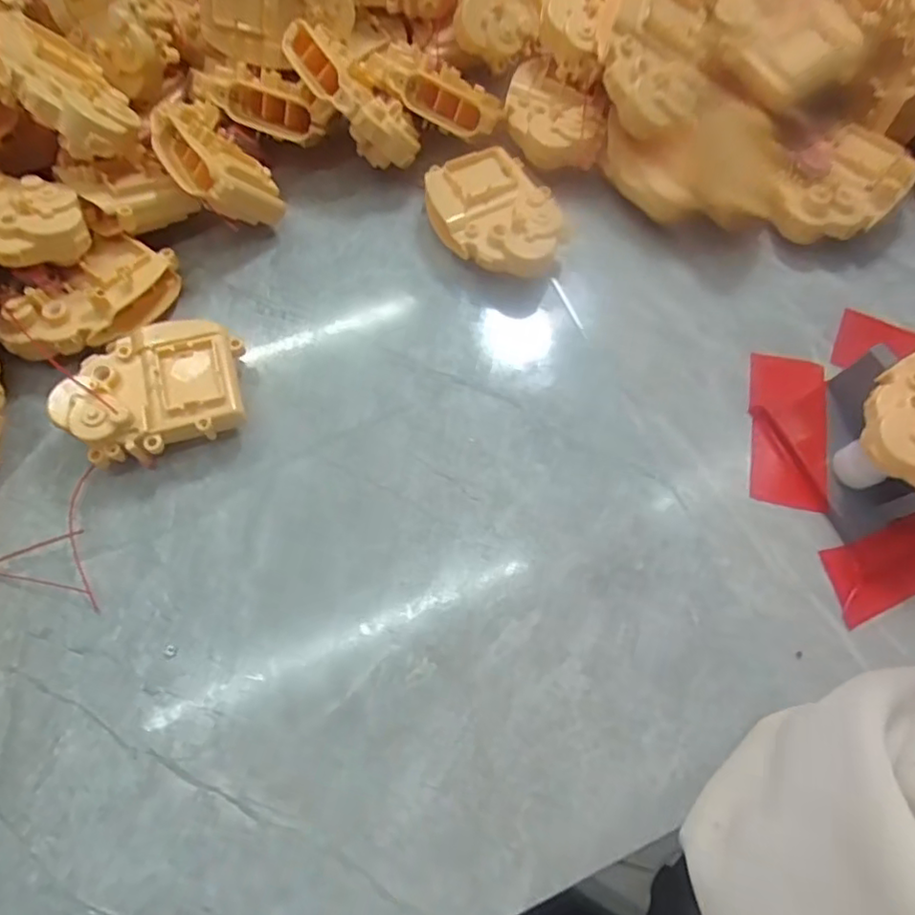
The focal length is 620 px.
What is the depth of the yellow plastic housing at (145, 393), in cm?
35.8
